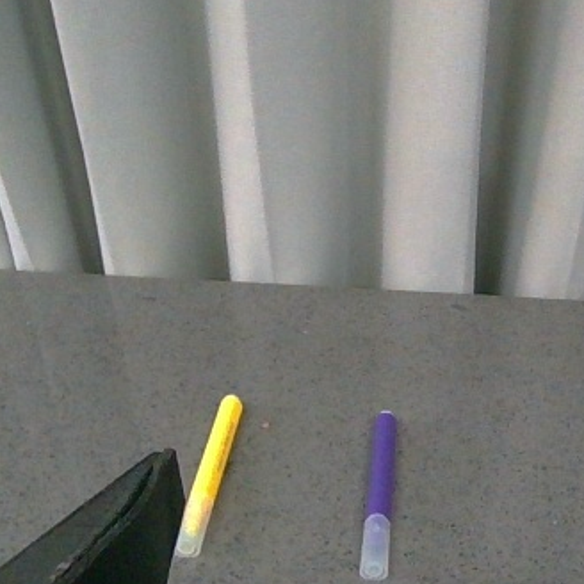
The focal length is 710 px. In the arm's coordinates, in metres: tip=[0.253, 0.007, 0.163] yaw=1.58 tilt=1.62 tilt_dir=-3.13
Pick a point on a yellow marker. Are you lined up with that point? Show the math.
Yellow marker: at (210, 472)
Where the gripper would land, going straight down: below the picture
Gap right in the picture ≈ -0.117 m
Gap up in the picture ≈ 0.266 m
Picture right, in the arm's axes = (cos(yaw), sin(yaw)) = (cos(1.58), sin(1.58)) = (-0.009, 1.000)
Picture up, in the arm's axes = (-sin(yaw), cos(yaw)) = (-1.000, -0.009)
Move = gap right × picture right + gap up × picture up = -0.117 × (-0.009, 1.000) + 0.266 × (-1.000, -0.009) = (-0.265, -0.119) m
New position = tip + move = (0.253, 0.007) + (-0.265, -0.119) = (-0.012, -0.112) m
Length of the move = √((-0.265)² + (-0.119)²) = 0.290 m
Lined up (within 0.02 m)? 0.290 ≥ 0.02, so no
